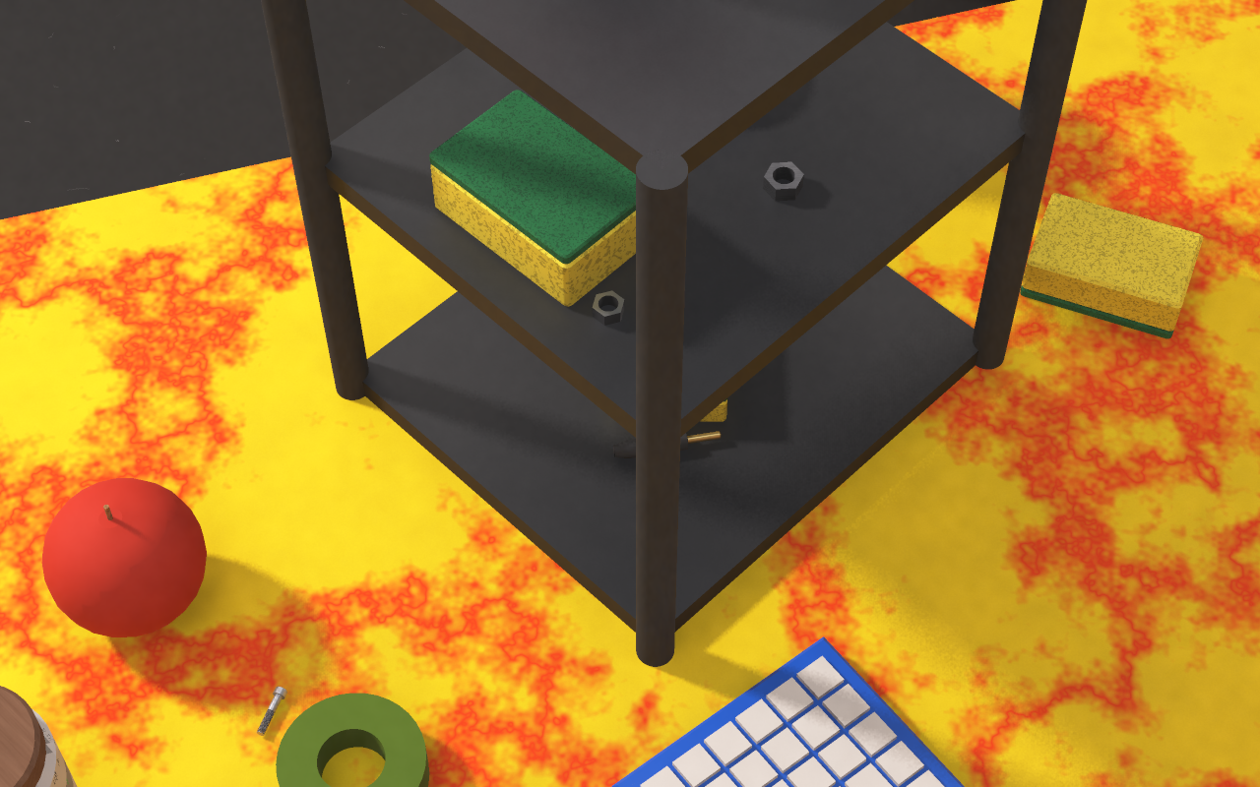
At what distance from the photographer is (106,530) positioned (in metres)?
1.023

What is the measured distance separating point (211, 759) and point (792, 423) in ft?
1.114

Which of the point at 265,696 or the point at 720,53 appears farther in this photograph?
the point at 265,696

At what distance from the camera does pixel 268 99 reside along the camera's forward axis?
2.175 meters

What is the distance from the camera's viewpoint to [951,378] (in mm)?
1150

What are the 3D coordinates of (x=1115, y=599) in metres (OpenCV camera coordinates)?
(0.242, 0.103, 1.082)

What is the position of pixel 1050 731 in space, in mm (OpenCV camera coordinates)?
(202, 162, 1040)

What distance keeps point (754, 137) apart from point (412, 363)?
9.60 inches

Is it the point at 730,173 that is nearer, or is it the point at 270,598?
the point at 730,173

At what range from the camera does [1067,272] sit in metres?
1.166

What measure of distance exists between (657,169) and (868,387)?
0.390 metres

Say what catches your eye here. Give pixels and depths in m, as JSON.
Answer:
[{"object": "nut", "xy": [787, 174], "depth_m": 0.998}, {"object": "sponge", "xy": [538, 196], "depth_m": 0.947}]

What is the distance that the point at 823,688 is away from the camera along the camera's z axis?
3.394ft

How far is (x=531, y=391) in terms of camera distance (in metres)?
1.141

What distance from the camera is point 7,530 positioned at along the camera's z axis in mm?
1107

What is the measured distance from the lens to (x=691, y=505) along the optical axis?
1099 mm

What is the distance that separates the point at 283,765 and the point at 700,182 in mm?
333

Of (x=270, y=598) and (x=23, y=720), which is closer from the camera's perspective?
(x=23, y=720)
